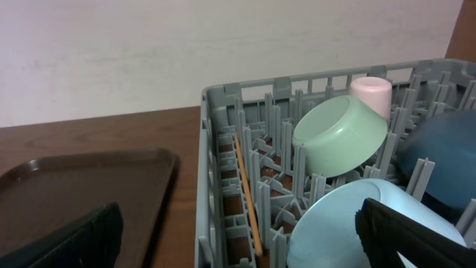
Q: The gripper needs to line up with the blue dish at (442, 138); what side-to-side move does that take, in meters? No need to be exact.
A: It comes to 0.21 m to the right.
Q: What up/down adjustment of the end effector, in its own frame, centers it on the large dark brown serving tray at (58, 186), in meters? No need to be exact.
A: It's 0.18 m down.
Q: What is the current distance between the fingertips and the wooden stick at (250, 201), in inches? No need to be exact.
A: My estimate: 8 in.
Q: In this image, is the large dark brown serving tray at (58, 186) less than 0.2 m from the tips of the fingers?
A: Nope.
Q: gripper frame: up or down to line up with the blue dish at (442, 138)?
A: It's down.
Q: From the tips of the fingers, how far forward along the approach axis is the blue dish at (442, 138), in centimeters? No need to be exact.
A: About 15 cm.
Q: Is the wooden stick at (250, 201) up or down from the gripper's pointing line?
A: You'd move down.
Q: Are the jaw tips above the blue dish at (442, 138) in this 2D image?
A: Nope.
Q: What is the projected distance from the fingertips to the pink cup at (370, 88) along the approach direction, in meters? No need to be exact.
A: About 0.28 m.
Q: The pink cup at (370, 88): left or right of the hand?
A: Easy: right.
